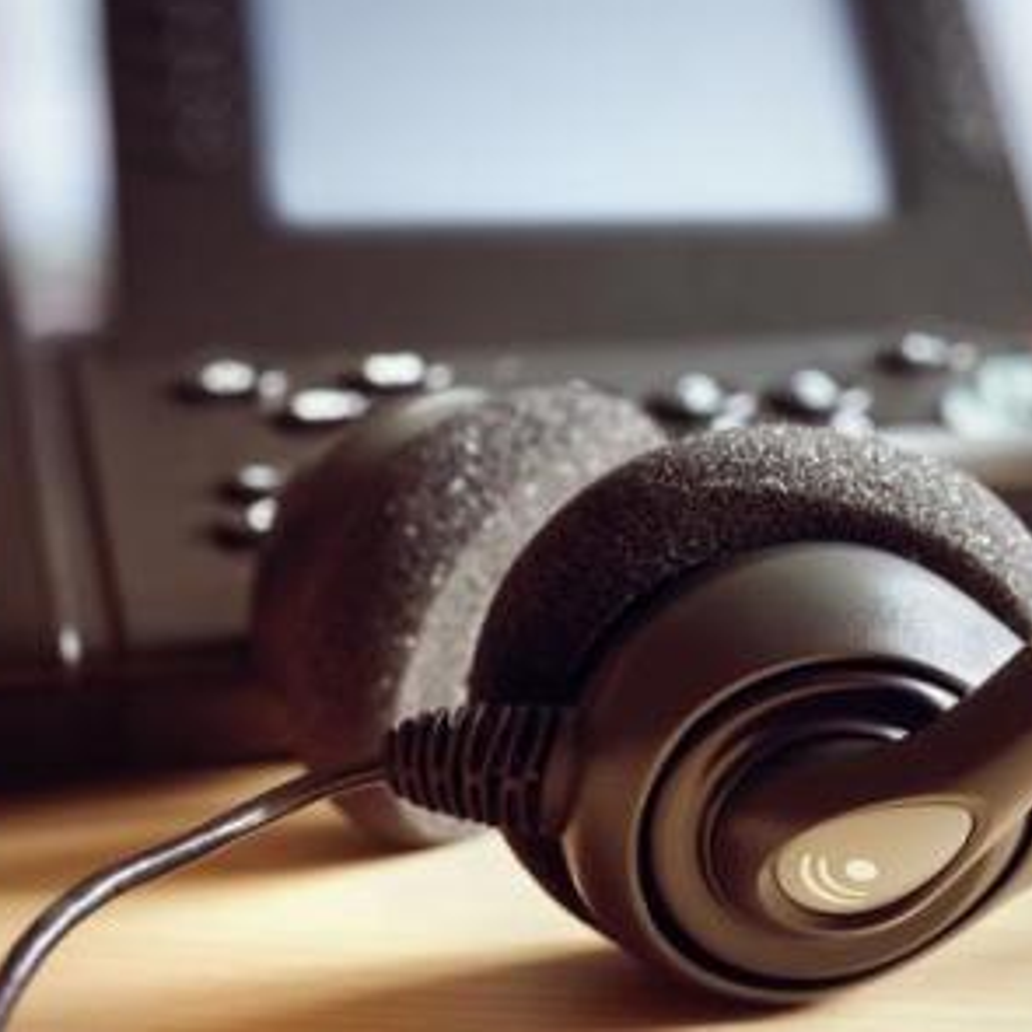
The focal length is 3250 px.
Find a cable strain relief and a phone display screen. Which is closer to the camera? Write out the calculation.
Cable strain relief: at (477, 764), depth ~ 35.9 cm
Phone display screen: at (550, 47), depth ~ 59.2 cm
Compare the depths: 35.9 < 59.2
Closer to the camera: cable strain relief
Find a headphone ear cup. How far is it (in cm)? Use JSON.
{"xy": [722, 526], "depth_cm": 36.0}
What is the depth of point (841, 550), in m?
0.358
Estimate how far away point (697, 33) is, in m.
0.606
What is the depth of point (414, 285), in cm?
55.3
